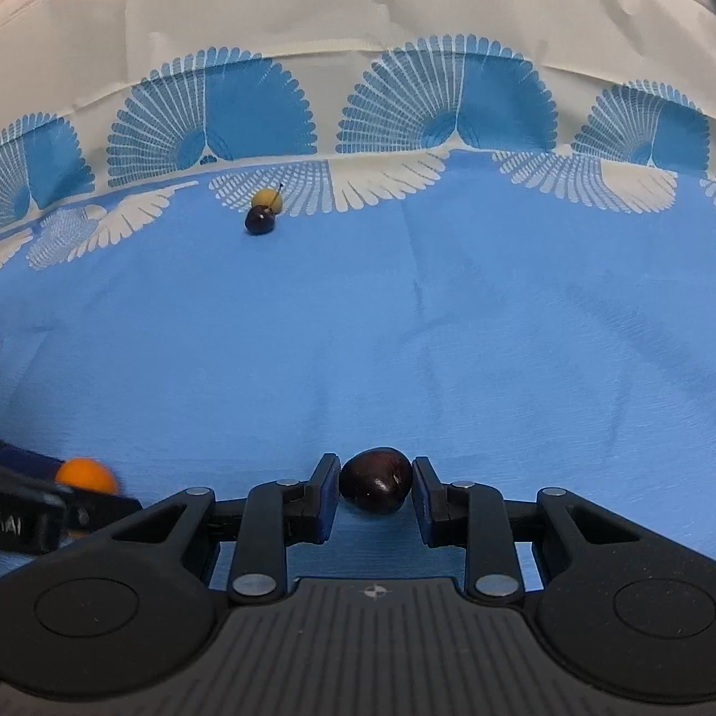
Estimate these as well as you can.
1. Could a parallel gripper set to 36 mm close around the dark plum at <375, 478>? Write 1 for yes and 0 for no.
1
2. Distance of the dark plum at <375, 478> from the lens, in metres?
0.134 m
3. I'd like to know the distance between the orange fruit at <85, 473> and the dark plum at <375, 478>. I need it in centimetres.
13.5 cm
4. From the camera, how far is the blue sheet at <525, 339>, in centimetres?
22.9 cm
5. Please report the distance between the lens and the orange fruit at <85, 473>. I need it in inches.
5.9 in
